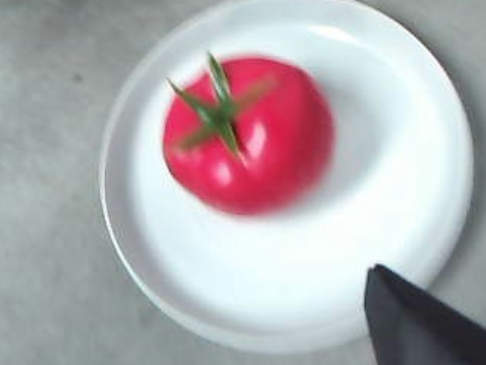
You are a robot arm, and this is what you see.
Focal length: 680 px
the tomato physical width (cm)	7.8
